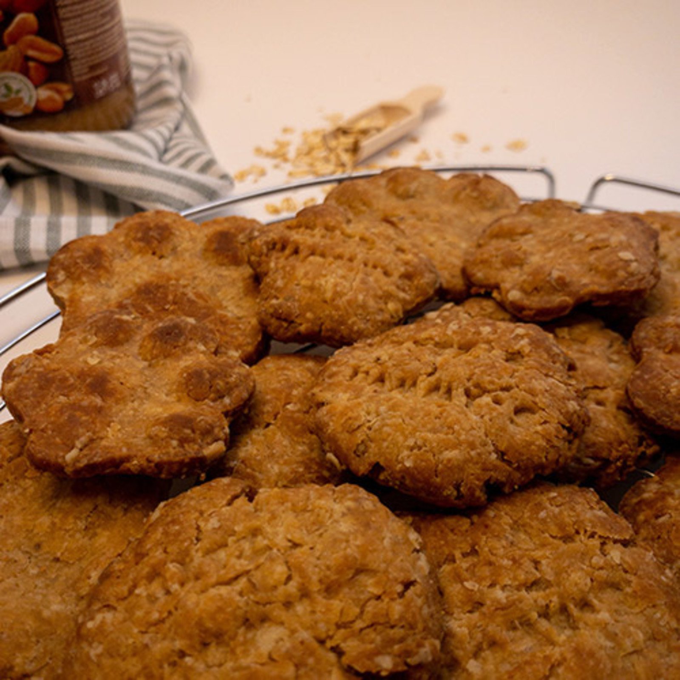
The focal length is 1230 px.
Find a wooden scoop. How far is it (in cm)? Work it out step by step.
Position in the image: (382, 123)
Edge pixels: (332, 149), (443, 90)
Apparent size = √((443 - 332)² + (149 - 90)²) = 126 px
Real size ≈ 5.8 cm
Depth = focal length · real size / apparent size = 1230 · 5.8 / 126 = 56.6 cm
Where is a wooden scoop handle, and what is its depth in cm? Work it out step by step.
Position in the image: (421, 98)
Edge pixels: (395, 105), (443, 90)
Apparent size = √((443 - 395)² + (105 - 90)²) = 50 px
Real size ≈ 2.4 cm
Depth = focal length · real size / apparent size = 1230 · 2.4 / 50 = 59.0 cm
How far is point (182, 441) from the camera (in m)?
0.36
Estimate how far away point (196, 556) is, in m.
0.34
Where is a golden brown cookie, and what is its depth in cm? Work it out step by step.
Position in the image: (450, 406)
Edge pixels: (318, 409), (583, 406)
Apparent size = √((583 - 318)² + (409 - 406)²) = 265 px
Real size ≈ 7.9 cm
Depth = focal length · real size / apparent size = 1230 · 7.9 / 265 = 36.7 cm
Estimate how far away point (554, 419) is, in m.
0.37
